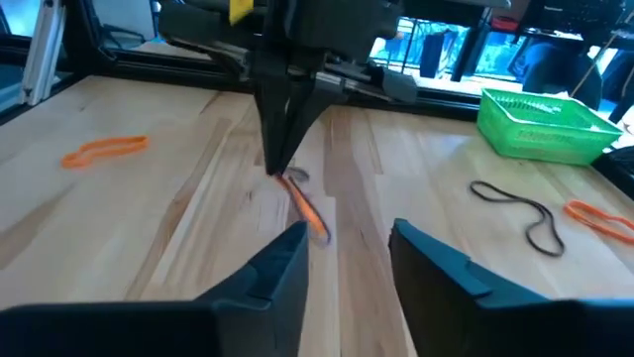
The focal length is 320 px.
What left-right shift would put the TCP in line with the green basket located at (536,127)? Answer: Around 24.9 centimeters right.
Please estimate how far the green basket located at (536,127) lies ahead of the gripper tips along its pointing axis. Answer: Estimated 29.2 centimeters.
